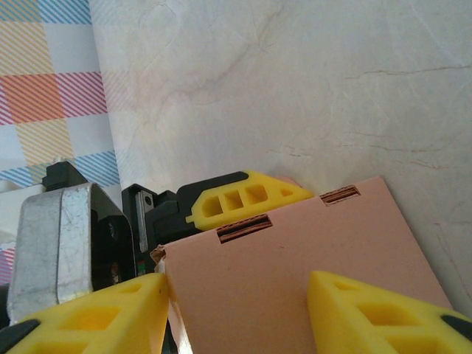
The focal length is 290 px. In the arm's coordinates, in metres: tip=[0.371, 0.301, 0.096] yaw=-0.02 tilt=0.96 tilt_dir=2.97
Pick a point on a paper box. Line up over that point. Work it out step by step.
Paper box: at (295, 251)
Going straight down, the gripper lands at: (237, 287)
Gap right in the image ≈ 0.003 m
Gap up in the image ≈ 0.007 m
Image right, in the arm's axes = (cos(yaw), sin(yaw)) = (cos(-0.02), sin(-0.02)) = (1.000, -0.020)
Image up, in the arm's axes = (-sin(yaw), cos(yaw)) = (0.020, 1.000)
Move = gap right × image right + gap up × image up = 0.003 × (1.000, -0.020) + 0.007 × (0.020, 1.000) = (0.003, 0.007) m
Target = tip + move = (0.371, 0.301) + (0.003, 0.007) = (0.374, 0.308) m
Distance to move = √(0.003² + 0.007²) = 0.008 m
Lined up before moving (within 0.02 m)? 0.008 < 0.02, so yes
